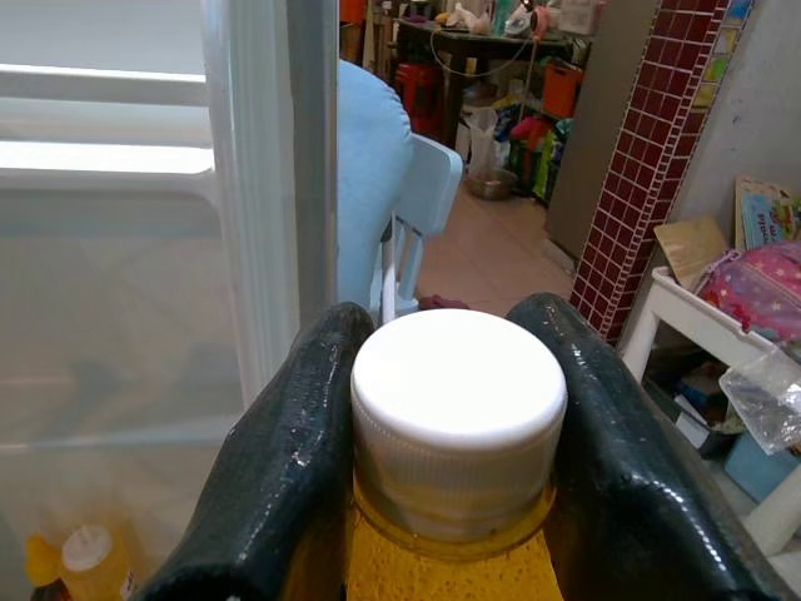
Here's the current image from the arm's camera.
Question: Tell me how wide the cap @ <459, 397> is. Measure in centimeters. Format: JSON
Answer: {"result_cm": 2.5}

